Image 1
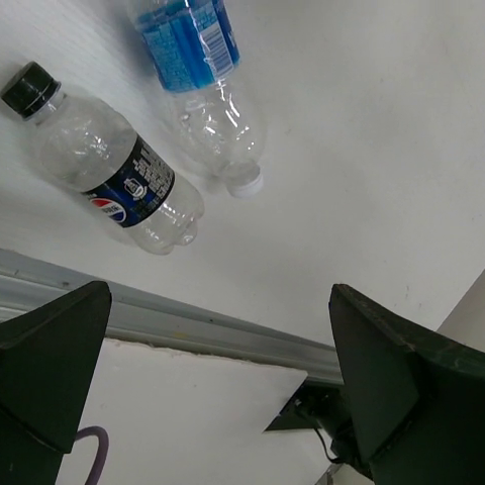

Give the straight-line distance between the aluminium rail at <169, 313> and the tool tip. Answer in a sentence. The aluminium rail at <169, 313> is located 10.9 inches from the end effector's fingertips.
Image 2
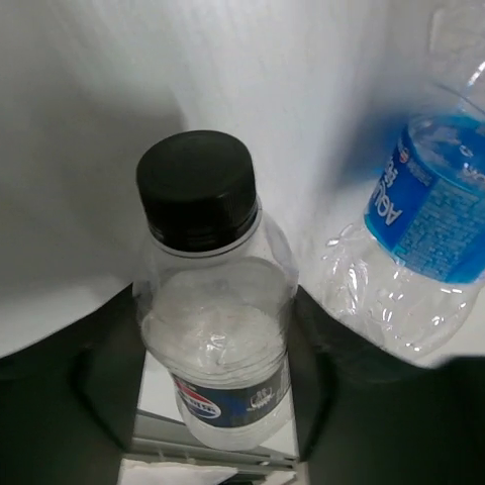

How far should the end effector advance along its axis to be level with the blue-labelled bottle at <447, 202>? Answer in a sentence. The approach depth from the fingertips to the blue-labelled bottle at <447, 202> is about 0.5 inches.
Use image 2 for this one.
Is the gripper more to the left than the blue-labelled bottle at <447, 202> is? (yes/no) Yes.
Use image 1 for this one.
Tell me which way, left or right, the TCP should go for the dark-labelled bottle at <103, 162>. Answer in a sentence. Aligning the TCP with the dark-labelled bottle at <103, 162> requires a shift to the left.
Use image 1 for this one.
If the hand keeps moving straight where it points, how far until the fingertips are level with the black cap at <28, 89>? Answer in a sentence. In the gripper's forward direction, the gap from the tips to the black cap at <28, 89> measures 5.0 inches.
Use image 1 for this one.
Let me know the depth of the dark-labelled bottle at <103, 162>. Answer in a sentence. Looking through the camera, the dark-labelled bottle at <103, 162> is about 9.8 inches away.
